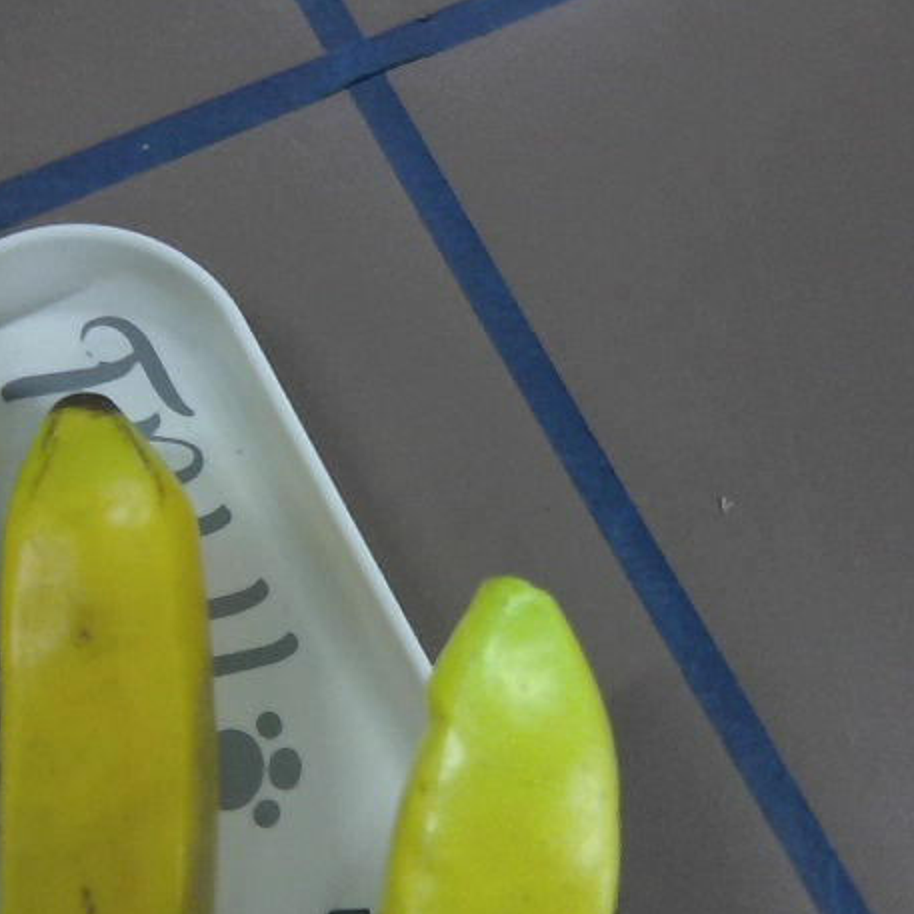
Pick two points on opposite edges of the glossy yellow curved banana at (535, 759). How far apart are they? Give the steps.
True size ≈ 2.8 cm
Edge pixels: (419, 759), (615, 759)
Size in the image = 615 - 419 = 196 px
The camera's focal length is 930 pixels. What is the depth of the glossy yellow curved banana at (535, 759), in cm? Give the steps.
Distance = focal length * true size / size in the image = 930 * 2.8 / 196 = 13.3 cm
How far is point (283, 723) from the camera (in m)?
0.179
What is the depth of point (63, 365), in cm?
18.6
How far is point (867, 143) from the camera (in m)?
0.229
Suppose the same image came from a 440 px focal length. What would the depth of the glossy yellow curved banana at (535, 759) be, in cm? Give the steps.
Distance = focal length * true size / size in the image = 440 * 2.8 / 196 = 6.3 cm
